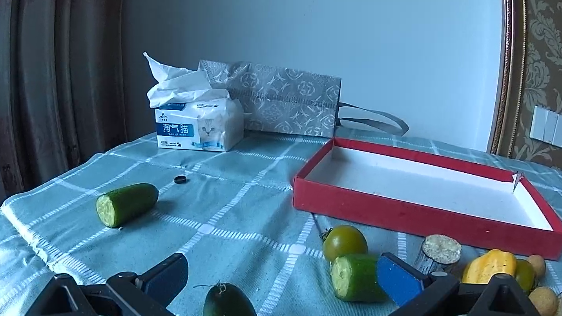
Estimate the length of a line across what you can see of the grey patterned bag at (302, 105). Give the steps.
True span ≈ 11.8 cm
Edges: (298, 134), (307, 72)
Span in pixels = √((307 − 298)² + (134 − 72)²) = 63 px
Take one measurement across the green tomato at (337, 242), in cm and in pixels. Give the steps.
True span ≈ 3.3 cm
Edges: (322, 247), (364, 236)
Span in pixels = √((364 − 322)² + (247 − 236)²) = 43 px
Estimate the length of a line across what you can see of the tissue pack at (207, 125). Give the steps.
True span ≈ 15.1 cm
Edges: (156, 129), (243, 123)
Span in pixels = √((243 − 156)² + (129 − 123)²) = 87 px
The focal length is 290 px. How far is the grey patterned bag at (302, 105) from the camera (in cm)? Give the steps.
Distance from the camera = focal length × true span / span in pixels = 290 × 11.8 / 63 = 54.3 cm
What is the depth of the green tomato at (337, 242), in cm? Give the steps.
Distance from the camera = focal length × true span / span in pixels = 290 × 3.3 / 43 = 22.3 cm
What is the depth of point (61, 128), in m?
0.701
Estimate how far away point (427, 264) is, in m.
0.194
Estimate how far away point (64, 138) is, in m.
0.716
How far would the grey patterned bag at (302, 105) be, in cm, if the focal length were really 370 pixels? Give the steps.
Distance from the camera = focal length × true span / span in pixels = 370 × 11.8 / 63 = 69.3 cm
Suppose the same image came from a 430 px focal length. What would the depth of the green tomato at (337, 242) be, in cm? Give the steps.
Distance from the camera = focal length × true span / span in pixels = 430 × 3.3 / 43 = 33.0 cm
